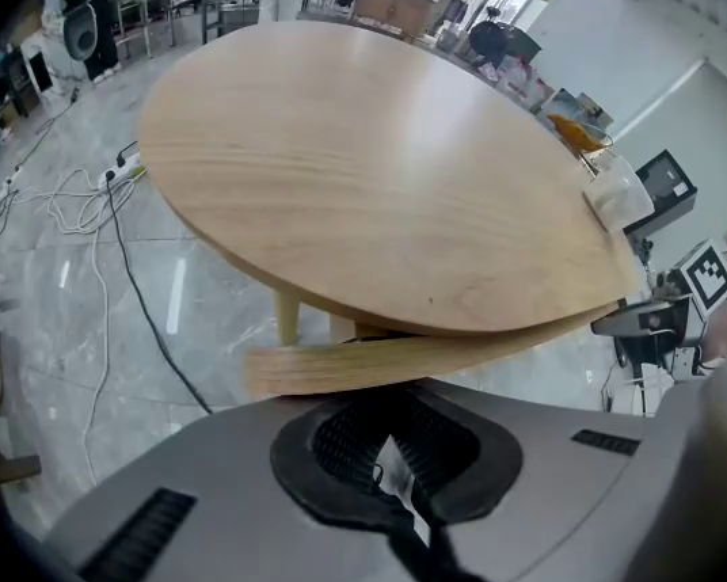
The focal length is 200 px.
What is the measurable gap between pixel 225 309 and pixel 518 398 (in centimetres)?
99.5

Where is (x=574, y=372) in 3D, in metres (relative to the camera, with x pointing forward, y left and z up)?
(0.716, -1.077, -0.472)

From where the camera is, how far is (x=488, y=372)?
1.982 ft

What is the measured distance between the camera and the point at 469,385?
0.573m

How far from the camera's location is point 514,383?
0.615 meters

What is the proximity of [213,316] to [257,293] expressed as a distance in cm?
12.9

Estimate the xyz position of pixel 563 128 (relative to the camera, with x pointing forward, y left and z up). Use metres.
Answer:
(0.904, -1.659, 1.364)

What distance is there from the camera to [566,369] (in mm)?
706

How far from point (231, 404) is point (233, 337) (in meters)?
0.162

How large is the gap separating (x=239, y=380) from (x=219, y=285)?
250 mm

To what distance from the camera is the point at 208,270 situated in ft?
1.697

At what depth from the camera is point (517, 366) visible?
640 millimetres

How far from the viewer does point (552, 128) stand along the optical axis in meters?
1.224

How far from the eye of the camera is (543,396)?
627mm

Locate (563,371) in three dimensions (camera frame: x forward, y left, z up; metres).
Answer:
(0.699, -0.952, -0.428)

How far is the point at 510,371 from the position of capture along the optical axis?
0.627m
